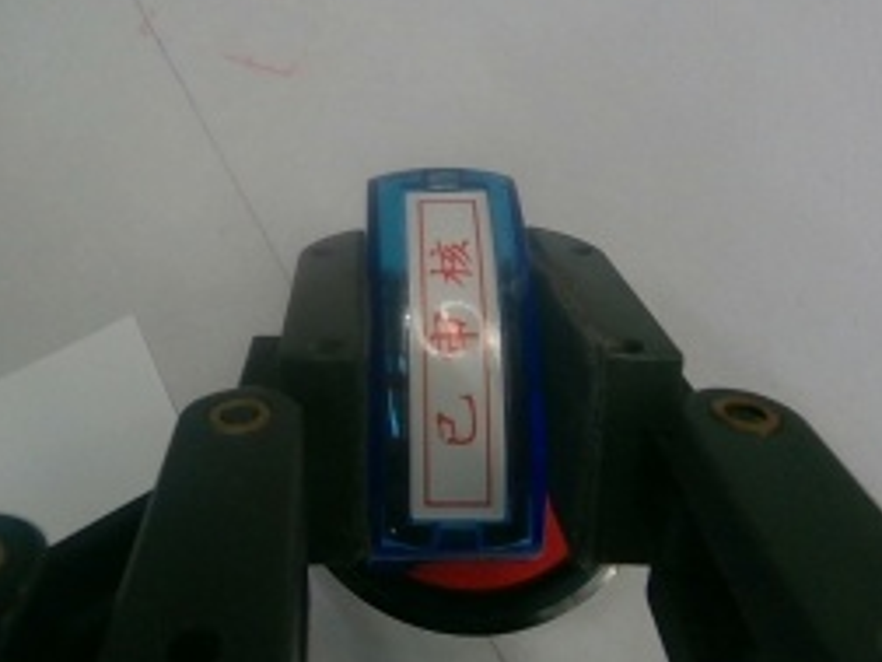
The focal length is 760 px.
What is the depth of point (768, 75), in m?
0.181
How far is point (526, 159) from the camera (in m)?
0.174
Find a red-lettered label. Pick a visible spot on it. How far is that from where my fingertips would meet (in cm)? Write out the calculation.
Where the fingertips would meet: pixel (436, 295), depth ~ 11.2 cm
Red-lettered label: pixel (456, 394), depth ~ 8.6 cm
Forward = object depth - fingertip depth = 8.6 - 11.2 = -2.6 cm
Right of the fingertips ~ 0.0 cm
Down from the fingertips ~ 1.0 cm
Distance = sqrt(forward**2 + right**2 + down**2) = sqrt((-2.6)**2 + 0.0**2 + 1.0**2) = 2.8 cm
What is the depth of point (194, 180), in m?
0.175
